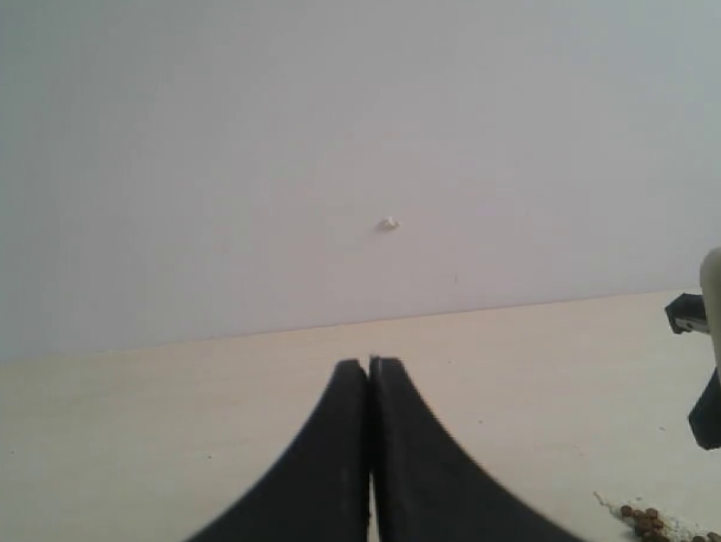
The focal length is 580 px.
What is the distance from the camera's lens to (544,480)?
0.46 meters

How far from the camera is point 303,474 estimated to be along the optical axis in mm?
77

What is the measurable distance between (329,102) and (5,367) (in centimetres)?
47.4

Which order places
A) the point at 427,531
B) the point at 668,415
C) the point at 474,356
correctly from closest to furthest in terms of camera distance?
1. the point at 427,531
2. the point at 668,415
3. the point at 474,356

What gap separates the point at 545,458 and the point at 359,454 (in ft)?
1.44

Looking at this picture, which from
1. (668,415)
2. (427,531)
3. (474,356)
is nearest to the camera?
(427,531)

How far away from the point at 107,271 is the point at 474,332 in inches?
16.71

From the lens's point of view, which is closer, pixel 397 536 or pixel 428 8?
pixel 397 536

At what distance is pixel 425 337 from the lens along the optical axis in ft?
2.26

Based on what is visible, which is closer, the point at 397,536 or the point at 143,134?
the point at 397,536

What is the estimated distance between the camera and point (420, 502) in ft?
0.23

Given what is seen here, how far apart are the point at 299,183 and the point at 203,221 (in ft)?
0.37

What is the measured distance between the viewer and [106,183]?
24.04 inches

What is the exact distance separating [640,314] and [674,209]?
5.51 inches

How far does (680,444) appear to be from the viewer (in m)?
0.49

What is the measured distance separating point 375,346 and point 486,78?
323 millimetres

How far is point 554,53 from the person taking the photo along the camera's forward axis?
628mm

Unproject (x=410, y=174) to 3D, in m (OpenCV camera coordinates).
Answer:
(0.057, -0.111, 0.658)

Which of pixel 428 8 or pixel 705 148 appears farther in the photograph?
pixel 705 148

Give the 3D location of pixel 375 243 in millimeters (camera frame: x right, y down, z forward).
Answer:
(18, -32, 687)

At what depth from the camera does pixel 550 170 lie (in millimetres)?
684

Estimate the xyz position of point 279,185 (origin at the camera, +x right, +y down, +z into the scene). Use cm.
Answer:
(-9.0, -9.4, 64.0)

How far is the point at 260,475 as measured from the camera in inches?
18.74
